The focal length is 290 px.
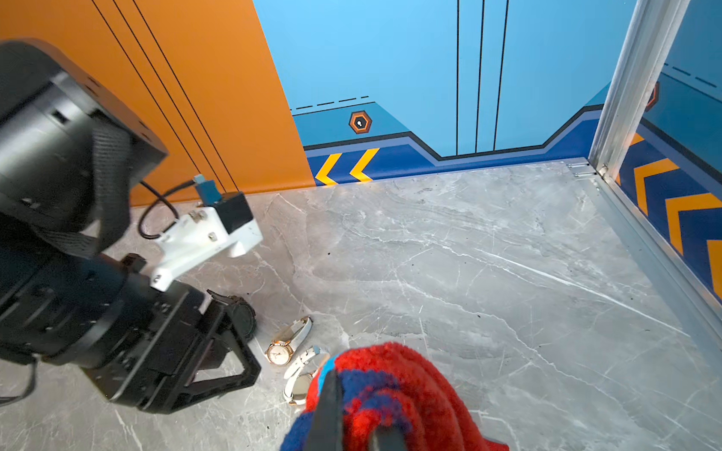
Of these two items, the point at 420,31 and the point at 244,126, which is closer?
the point at 420,31

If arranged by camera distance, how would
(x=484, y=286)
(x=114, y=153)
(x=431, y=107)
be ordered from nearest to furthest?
(x=114, y=153) → (x=484, y=286) → (x=431, y=107)

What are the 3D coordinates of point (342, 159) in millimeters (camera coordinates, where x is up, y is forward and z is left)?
(135, 634, 39)

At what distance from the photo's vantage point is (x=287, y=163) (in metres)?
0.658

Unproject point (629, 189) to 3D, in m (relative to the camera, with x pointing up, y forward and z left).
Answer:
(0.059, 0.494, -0.476)

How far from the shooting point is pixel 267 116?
23.42 inches

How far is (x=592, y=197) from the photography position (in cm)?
45.9

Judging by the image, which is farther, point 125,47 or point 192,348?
point 125,47

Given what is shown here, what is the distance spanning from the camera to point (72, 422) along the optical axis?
374 mm

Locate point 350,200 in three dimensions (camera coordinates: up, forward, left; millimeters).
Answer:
(47, 584, 21)

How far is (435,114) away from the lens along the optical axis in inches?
21.61

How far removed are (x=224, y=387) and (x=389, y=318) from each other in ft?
0.698

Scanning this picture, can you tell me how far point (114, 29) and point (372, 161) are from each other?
1.672 ft

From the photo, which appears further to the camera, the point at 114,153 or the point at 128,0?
the point at 128,0

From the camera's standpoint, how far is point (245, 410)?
33.7 centimetres

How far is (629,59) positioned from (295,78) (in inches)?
21.87

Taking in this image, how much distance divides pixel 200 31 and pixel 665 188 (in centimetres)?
79.0

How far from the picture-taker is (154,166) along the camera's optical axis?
0.163 meters

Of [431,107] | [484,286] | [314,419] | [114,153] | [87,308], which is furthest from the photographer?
[431,107]

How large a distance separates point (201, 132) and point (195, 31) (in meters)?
0.185

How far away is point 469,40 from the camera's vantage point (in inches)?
18.48

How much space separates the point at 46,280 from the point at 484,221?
1.581 ft

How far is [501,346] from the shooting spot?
323mm
